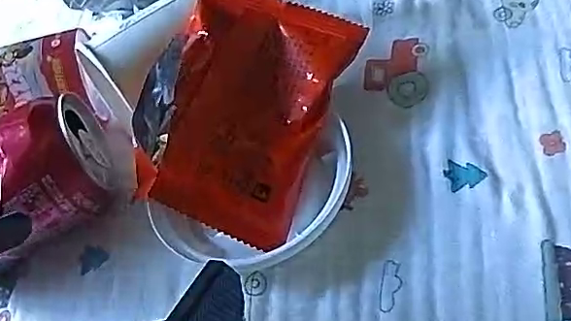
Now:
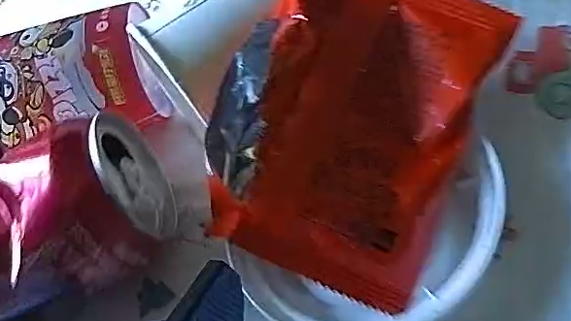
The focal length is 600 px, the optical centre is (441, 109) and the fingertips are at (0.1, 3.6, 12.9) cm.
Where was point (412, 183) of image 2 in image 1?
[283, 153]
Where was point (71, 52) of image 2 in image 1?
[31, 62]
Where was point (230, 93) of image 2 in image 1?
[150, 92]
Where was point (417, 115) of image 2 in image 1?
[288, 103]
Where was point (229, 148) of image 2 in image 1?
[150, 133]
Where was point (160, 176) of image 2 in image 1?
[106, 145]
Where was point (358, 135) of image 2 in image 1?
[243, 118]
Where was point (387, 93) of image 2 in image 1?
[266, 87]
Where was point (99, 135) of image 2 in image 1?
[63, 109]
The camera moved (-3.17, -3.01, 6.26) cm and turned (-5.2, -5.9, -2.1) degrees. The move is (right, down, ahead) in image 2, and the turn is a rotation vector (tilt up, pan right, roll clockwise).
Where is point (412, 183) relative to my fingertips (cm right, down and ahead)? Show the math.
Same point in image 1: (283, 153)
Lens distortion: small
Corrected for the turn = (283, 153) rotated by (5.2, 5.9, 2.1) degrees = (347, 94)
Disparity in y = 94 - 183 = -89 px
Pixels from centre = 94 - 109 = -15 px
Depth = (focal length · move down - pixels from centre · move ahead) / disparity = (600 · (-3.01) - (-15) · 6.26) / (-89) = (-1806 - (-93.9)) / (-89) = -1712.1 / (-89) = 19.2 cm
Right of the camera = (x - centre x) · depth / focal length = (412 - 441) · 19.2 / 600 = -0.9 cm
Down from the camera = (y - centre y) · depth / focal length = (183 - 109) · 19.2 / 600 = 2.4 cm
From the fingertips = (right, down, depth) - fingertips = (-0.9, 2.4, 19.2) - (0.1, 3.6, 12.9) = (-1.0, -1.2, 6.3) cm
Between the fingers? no
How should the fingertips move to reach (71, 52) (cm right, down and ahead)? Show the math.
Same point in image 1: (31, 62)
Lens distortion: too large to triangulate
Estimated depth ≈ 21.5 cm
Right of the camera ≈ -15.5 cm
Down from the camera ≈ -2.4 cm
From the fingertips = (right, down, depth) - fingertips = (-15.5, -2.4, 21.5) - (0.1, 3.6, 12.9) = (-15.6, -6.0, 8.6) cm
Between the fingers? no
